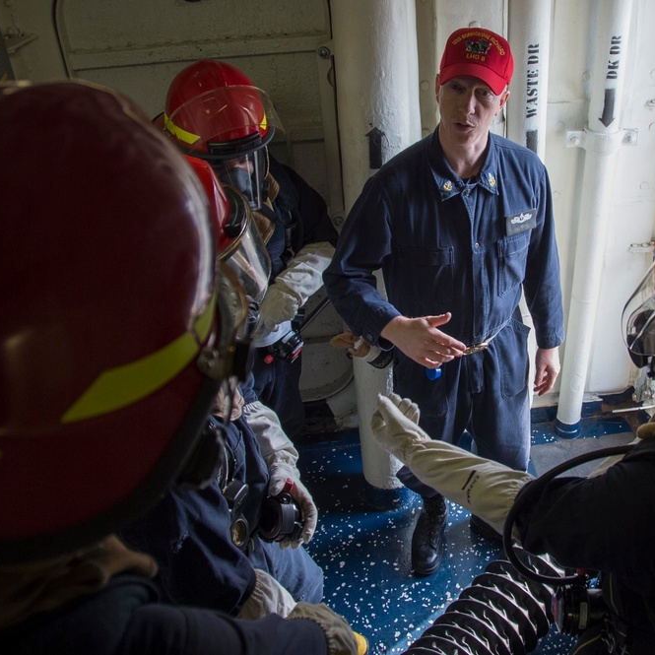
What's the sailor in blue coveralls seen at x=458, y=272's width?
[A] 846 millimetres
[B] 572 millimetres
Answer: [B] 572 millimetres
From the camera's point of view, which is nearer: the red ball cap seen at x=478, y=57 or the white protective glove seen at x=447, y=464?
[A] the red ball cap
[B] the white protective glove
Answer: [B] the white protective glove
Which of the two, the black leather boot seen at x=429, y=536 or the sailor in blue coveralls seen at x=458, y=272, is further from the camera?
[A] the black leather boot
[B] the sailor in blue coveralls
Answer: [A] the black leather boot
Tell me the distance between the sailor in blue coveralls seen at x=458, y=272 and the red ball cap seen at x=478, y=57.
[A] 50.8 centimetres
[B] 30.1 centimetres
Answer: [A] 50.8 centimetres
